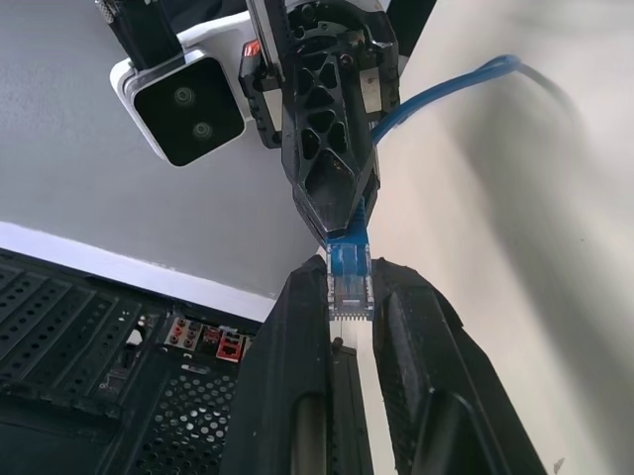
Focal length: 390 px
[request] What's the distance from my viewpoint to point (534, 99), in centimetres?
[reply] 21.8 cm
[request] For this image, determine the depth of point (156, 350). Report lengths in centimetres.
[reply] 29.8 cm
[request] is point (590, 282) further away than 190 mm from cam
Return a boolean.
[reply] false
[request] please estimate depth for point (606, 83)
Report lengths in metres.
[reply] 0.173 m
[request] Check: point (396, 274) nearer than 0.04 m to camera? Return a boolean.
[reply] false
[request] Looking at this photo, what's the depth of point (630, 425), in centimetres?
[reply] 12.2 cm
